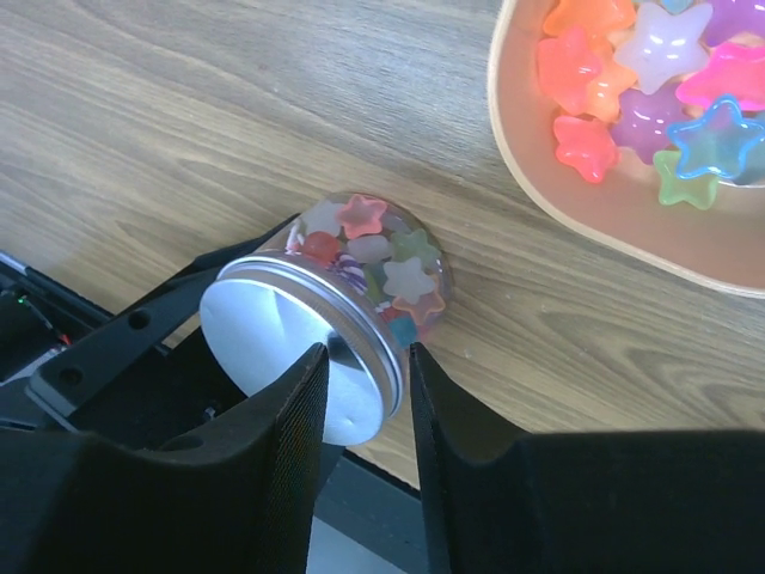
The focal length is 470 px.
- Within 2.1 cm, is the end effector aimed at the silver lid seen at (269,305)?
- No.
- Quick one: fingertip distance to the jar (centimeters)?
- 2.5 cm.
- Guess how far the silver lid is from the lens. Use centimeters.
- 15.4 cm.
